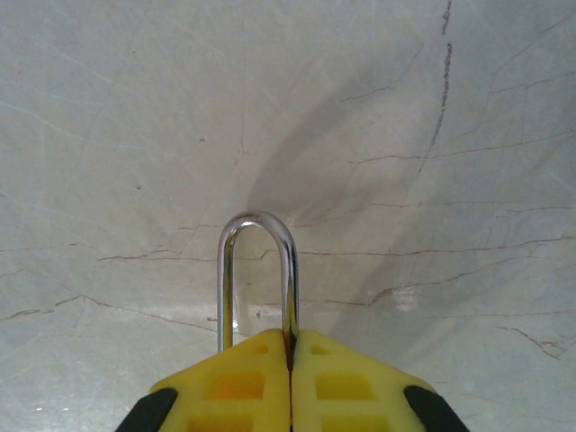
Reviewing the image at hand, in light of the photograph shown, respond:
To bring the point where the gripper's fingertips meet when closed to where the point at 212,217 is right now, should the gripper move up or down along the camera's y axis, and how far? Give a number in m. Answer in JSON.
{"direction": "up", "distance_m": 0.035}

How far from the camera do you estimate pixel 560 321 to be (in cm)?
10.1

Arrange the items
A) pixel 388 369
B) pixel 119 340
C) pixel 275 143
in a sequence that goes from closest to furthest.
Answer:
pixel 388 369 → pixel 275 143 → pixel 119 340

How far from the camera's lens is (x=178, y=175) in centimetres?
9.6

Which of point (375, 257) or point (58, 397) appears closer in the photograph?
point (375, 257)

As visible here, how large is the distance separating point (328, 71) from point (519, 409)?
11.9cm

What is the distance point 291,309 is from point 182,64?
6.6cm

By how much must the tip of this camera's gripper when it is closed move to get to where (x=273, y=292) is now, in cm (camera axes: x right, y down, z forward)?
(-0.5, -1.3, 1.2)

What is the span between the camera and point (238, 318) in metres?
0.109

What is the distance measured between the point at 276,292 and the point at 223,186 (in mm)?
35

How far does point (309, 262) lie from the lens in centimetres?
10.1

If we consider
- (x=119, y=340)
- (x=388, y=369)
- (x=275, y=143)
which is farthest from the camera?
(x=119, y=340)

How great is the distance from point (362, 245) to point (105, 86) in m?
0.079

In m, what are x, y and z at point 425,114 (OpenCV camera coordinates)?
(0.035, -0.025, 0.086)

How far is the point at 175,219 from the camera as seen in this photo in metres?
0.100

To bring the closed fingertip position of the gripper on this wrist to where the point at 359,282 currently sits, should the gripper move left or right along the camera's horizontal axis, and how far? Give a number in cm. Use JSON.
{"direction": "right", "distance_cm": 2.0}

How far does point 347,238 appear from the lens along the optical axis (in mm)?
98

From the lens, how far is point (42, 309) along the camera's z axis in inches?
4.46

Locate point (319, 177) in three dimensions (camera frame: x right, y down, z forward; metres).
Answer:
(0.010, -0.010, 0.093)

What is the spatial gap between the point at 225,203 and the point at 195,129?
0.83 inches

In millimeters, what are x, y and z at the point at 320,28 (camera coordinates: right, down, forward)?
(9, -44, 82)

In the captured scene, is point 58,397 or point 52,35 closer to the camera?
point 52,35

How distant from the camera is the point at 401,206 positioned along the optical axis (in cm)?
9.4

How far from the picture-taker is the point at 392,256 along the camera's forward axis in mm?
99

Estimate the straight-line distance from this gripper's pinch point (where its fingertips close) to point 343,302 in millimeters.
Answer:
22

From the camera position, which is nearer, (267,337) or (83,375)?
(267,337)
